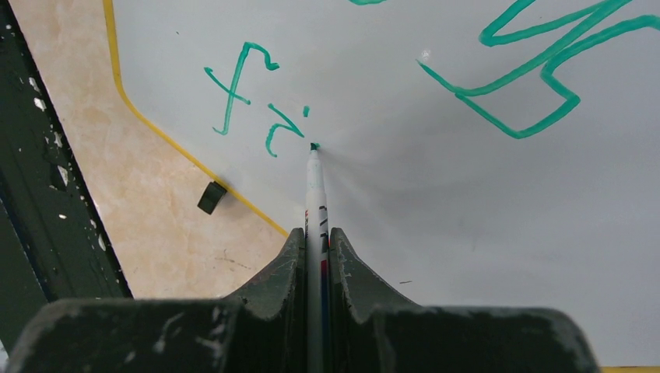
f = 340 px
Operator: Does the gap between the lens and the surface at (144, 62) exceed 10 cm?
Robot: Yes.
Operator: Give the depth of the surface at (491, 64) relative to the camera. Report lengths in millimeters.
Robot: 113 mm from the camera.
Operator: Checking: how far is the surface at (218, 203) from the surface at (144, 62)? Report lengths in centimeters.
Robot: Best guess: 10.9 cm.
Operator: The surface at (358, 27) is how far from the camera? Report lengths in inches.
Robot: 5.0 in from the camera.
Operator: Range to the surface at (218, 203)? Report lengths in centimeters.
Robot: The surface at (218, 203) sits about 26.1 cm away.
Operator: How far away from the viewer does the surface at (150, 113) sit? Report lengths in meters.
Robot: About 0.245 m.
